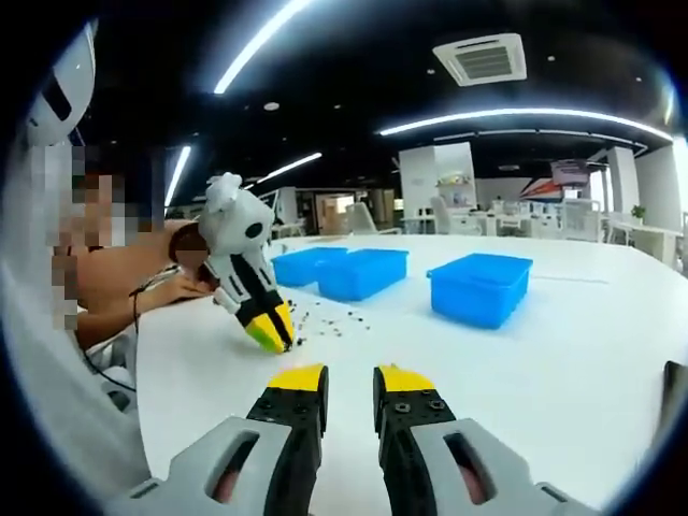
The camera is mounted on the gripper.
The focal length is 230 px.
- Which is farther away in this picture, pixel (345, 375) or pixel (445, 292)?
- That would be pixel (445, 292).
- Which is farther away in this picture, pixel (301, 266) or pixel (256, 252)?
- That would be pixel (301, 266).
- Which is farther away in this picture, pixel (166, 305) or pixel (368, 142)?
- That would be pixel (368, 142).
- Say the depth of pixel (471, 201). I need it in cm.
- I'd say 349.0 cm.
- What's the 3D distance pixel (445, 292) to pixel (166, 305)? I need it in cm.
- Somewhere around 56.8 cm.
